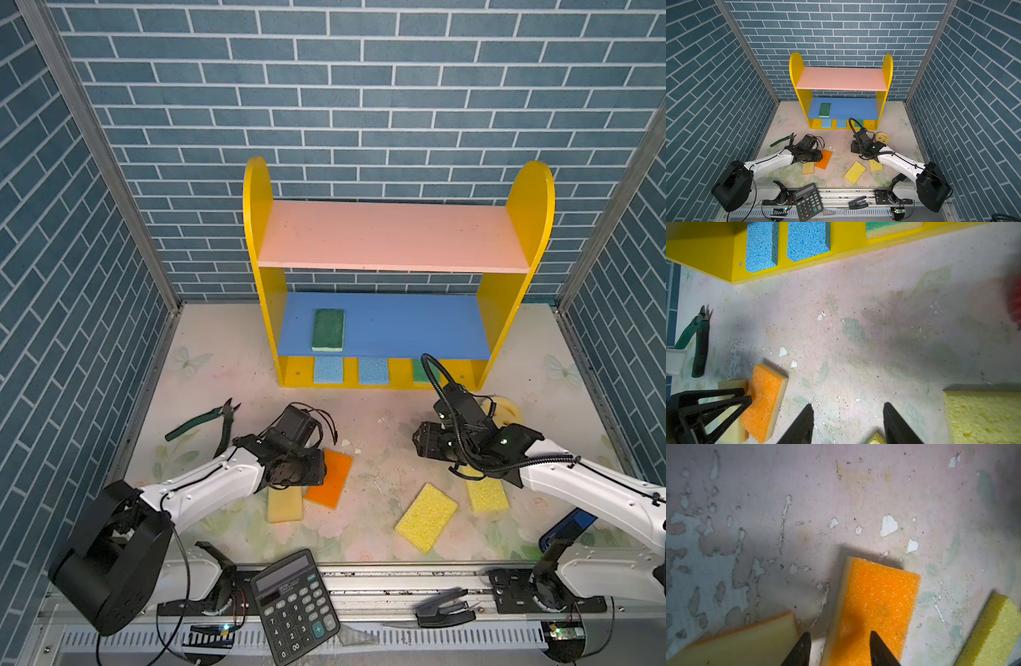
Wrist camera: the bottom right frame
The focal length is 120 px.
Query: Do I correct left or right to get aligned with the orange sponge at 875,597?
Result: Right, judging by the image.
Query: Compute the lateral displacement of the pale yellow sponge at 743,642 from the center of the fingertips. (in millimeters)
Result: Around 62 millimeters to the left.
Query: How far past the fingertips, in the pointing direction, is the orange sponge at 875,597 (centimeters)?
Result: 1.6 centimeters or so.
